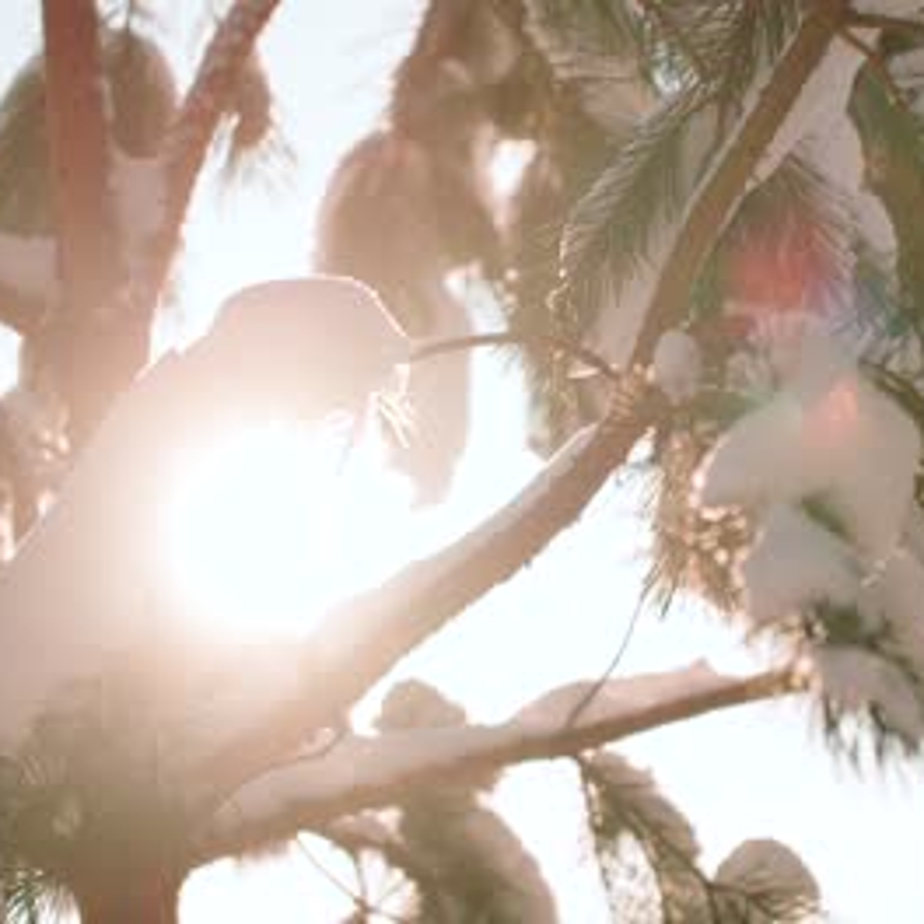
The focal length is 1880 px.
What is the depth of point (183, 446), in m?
1.26
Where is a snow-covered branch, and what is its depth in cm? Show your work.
Pixel: (477, 750)
Endpoints: (211, 827), (799, 673)
Apparent size = √((799 − 211)² + (827 − 673)²) = 608 px
Real size ≈ 55.0 cm
Distance = focal length × real size ÷ apparent size = 1880 × 55.0 ÷ 608 = 170.1 cm
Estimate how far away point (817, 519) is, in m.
0.90
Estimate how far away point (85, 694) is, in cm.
122.7
